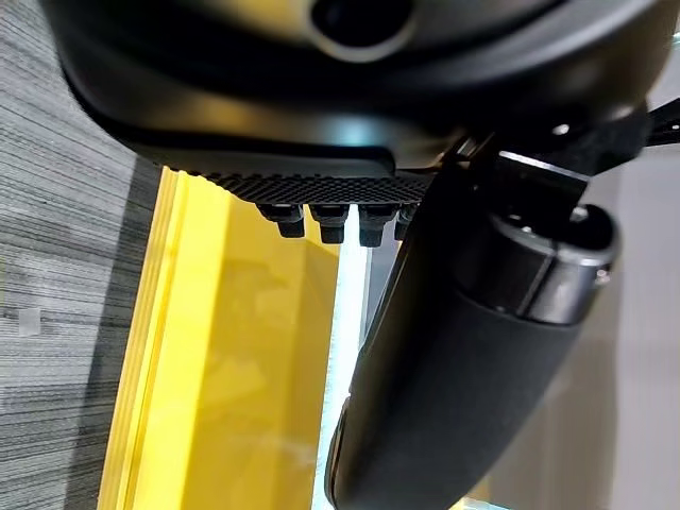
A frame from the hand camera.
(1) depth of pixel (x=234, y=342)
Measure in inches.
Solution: 21.4 inches
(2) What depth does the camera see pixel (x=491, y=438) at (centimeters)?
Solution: 6.4 centimeters
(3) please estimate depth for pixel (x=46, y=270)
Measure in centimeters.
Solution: 51.6 centimeters
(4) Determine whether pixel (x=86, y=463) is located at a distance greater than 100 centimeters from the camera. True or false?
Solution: false
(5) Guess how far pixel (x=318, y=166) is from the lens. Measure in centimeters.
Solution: 6.6 centimeters
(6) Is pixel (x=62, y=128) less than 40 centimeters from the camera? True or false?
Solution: false
